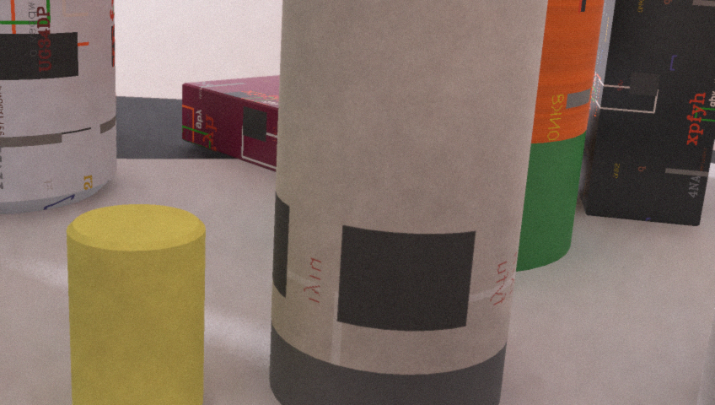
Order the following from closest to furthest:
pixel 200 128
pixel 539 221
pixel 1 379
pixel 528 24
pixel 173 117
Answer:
1. pixel 528 24
2. pixel 1 379
3. pixel 539 221
4. pixel 200 128
5. pixel 173 117

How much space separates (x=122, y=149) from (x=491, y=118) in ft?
0.872

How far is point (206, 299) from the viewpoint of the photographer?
9.44 inches

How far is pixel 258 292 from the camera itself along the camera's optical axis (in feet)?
0.808

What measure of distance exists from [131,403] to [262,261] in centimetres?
10.2

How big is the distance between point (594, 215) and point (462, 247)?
18.2cm

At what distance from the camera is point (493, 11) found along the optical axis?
15.6 cm

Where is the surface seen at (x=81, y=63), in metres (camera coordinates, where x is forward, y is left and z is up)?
(0.295, 0.091, 0.046)

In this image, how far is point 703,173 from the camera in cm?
32.5

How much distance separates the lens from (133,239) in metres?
0.164

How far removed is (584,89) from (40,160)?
0.174m

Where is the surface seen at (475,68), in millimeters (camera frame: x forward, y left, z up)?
(158, -21, 23)

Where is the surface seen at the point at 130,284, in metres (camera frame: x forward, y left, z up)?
(0.163, 0.041, -0.015)

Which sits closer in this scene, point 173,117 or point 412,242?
point 412,242

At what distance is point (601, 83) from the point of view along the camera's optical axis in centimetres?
32.8

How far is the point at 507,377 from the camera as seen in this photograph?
8.14 inches

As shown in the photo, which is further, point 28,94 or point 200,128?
point 200,128

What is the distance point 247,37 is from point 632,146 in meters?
2.782

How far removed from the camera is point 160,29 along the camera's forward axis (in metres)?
3.034

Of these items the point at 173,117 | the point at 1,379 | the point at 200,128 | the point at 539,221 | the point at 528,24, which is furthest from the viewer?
the point at 173,117

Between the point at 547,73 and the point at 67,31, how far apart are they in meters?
0.151

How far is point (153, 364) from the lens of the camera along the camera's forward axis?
0.169 meters

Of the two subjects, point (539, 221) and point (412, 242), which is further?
point (539, 221)
